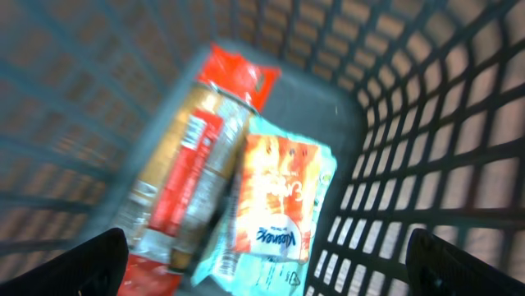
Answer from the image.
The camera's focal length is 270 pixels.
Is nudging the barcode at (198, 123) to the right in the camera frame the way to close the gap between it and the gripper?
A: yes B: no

A

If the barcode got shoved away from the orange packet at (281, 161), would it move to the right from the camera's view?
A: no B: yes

A

